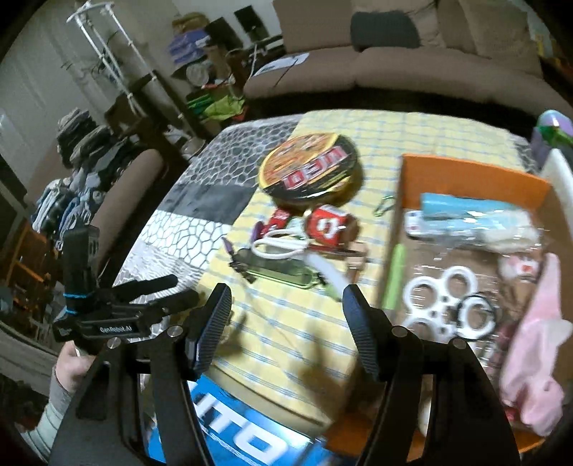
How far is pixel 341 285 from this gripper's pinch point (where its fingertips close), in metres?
0.13

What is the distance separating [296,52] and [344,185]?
1426mm

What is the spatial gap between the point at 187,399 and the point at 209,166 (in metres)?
0.58

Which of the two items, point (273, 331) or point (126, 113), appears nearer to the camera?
point (273, 331)

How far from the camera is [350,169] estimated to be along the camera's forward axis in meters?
0.29

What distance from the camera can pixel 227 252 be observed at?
0.34m

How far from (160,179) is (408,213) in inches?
41.82

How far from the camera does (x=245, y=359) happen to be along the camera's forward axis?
24.6cm

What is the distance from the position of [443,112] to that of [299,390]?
3.309ft

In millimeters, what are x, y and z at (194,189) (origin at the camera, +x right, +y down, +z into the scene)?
(-226, -106, 518)

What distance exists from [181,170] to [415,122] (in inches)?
42.23

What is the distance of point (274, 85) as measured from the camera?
91.7 cm

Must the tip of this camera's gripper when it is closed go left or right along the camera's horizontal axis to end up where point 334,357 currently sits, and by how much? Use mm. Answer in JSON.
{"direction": "right", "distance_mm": 54}

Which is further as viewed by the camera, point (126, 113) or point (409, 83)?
point (126, 113)

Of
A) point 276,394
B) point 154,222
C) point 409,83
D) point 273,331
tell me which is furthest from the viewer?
point 409,83

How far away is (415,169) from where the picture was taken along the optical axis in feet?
0.74

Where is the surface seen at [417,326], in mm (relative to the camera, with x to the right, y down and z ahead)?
(136, 98, 185)

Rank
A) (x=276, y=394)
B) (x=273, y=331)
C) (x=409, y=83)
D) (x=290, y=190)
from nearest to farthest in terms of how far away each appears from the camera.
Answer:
(x=276, y=394) → (x=273, y=331) → (x=290, y=190) → (x=409, y=83)

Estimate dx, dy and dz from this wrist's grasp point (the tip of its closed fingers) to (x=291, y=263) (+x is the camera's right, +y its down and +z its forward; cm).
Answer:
(0.7, 0.1, 13.0)

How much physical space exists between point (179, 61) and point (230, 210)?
1.84 meters

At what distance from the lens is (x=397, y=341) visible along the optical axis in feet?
0.23

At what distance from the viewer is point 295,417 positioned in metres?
0.18

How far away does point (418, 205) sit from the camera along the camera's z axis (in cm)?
26.1

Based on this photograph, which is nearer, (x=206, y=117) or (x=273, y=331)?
(x=273, y=331)

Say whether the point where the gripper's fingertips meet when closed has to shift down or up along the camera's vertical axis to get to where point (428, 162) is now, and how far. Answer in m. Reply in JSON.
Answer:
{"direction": "up", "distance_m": 0.116}

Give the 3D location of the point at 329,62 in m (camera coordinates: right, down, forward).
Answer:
(0.210, -0.797, 0.805)

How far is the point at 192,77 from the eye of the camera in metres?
1.38
